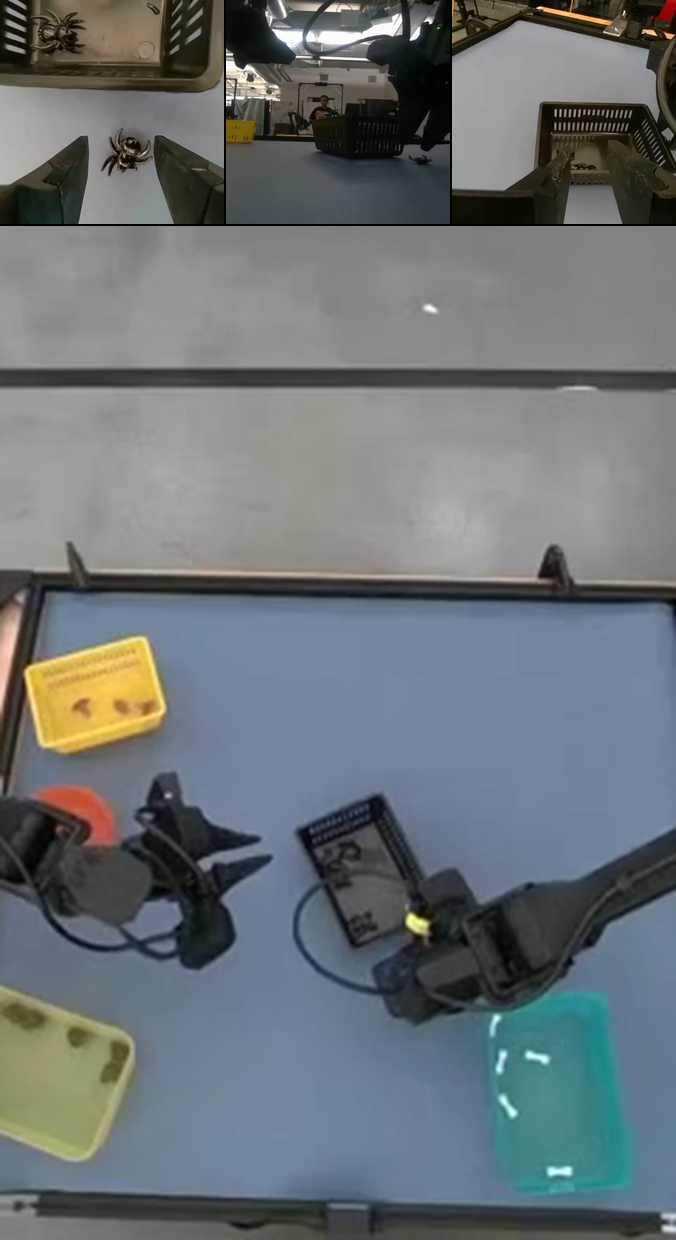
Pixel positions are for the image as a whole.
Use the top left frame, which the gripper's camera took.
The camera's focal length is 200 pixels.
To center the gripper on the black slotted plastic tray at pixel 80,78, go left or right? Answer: left
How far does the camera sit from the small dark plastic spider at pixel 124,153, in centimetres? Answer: 12.6 cm
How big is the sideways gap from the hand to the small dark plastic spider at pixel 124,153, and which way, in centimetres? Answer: right: 0.3 cm
